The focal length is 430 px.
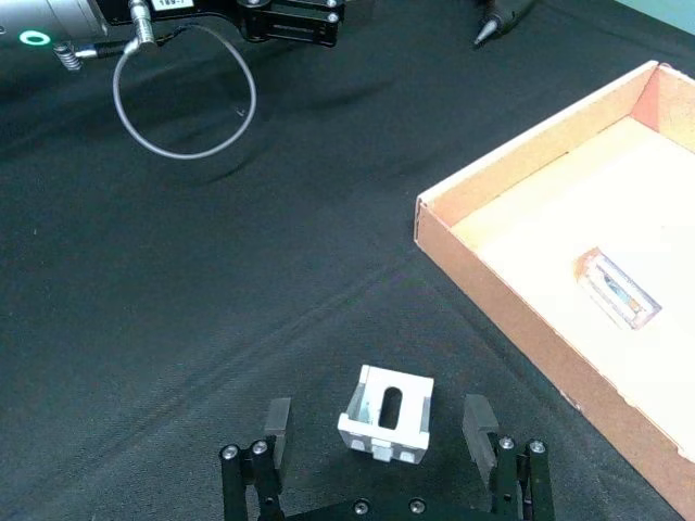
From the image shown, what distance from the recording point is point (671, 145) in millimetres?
290

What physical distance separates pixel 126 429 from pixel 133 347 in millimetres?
43

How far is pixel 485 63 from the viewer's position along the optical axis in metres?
0.36

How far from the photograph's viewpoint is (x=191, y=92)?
35.2 centimetres

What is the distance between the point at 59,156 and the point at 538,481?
1.198 ft

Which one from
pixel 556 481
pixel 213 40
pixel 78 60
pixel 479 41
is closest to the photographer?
pixel 556 481

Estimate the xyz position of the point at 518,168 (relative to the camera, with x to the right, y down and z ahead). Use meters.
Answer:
(0.107, -0.058, 0.264)

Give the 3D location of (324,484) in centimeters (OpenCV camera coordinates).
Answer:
(-1.0, 10.0, 19.1)

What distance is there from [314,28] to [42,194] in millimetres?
222

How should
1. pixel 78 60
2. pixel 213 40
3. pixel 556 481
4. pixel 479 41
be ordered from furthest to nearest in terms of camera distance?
1. pixel 213 40
2. pixel 479 41
3. pixel 78 60
4. pixel 556 481

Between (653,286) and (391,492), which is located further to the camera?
(653,286)

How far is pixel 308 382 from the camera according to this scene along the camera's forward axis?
217mm

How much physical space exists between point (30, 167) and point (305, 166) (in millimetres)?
206

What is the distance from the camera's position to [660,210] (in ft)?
0.86

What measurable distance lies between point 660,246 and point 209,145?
0.30 metres

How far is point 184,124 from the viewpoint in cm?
33.1

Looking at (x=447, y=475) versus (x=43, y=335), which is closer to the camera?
(x=447, y=475)

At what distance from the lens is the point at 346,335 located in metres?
0.23

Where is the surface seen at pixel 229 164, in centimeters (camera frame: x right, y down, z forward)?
(-8.4, -6.9, 30.5)

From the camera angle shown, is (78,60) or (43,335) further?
(78,60)

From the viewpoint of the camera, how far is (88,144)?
32.5 cm

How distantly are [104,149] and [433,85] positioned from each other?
0.26 m

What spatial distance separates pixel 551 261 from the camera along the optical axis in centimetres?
24.5
